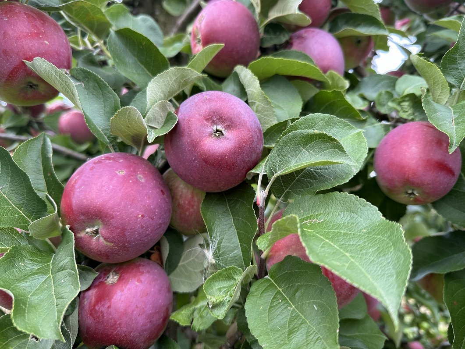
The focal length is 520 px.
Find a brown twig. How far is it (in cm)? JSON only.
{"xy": [260, 234], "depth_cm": 35.0}
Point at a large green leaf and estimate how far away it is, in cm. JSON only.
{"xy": [354, 236], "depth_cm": 29.8}
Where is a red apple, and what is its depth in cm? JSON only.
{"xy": [115, 206], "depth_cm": 34.2}
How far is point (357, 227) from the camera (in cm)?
30.4
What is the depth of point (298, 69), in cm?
41.8
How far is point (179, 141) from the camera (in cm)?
35.9
